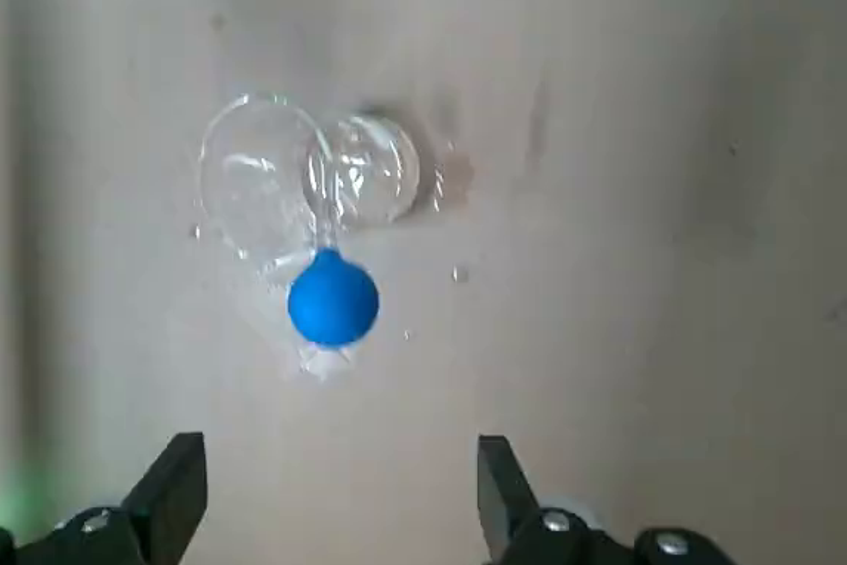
With 100 mm more along my pointing direction, would I still be short of the bulb @ [333, 299]?
Options: Yes | No
Answer: No
How far is the bulb @ [333, 299] displaced sideways from the gripper fingers?
Answer: left 7 mm
Up-down offset from the TCP line to the bulb @ [333, 299], per the wrist camera?
Options: up 31 mm | down 31 mm
Answer: up 31 mm
